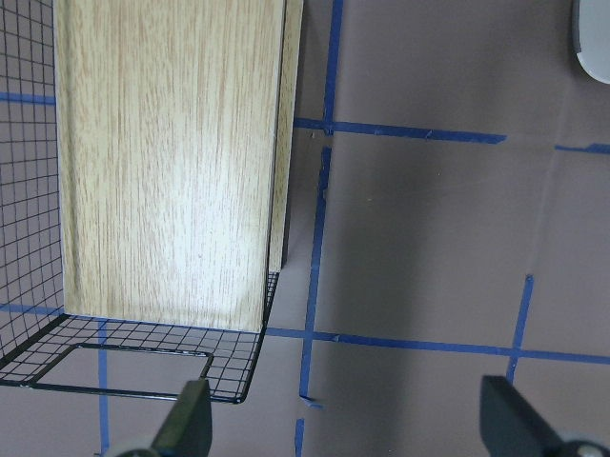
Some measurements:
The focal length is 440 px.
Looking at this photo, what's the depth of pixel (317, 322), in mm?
It's about 508 mm away.
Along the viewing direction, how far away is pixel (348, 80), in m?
Approximately 0.447 m.
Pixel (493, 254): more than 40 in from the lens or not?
nope
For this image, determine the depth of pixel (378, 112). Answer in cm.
About 45.4 cm.
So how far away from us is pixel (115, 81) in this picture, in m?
It's about 0.301 m away.
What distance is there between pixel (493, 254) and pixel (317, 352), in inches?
~9.0 in
